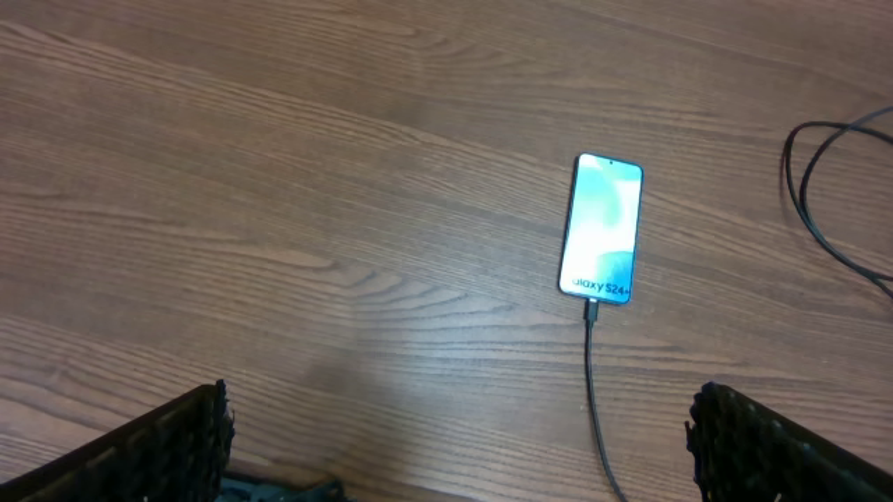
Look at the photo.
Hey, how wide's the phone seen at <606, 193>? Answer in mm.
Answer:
75 millimetres
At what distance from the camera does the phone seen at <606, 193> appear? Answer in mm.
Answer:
486 millimetres
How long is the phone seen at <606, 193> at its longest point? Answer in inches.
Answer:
6.1 inches
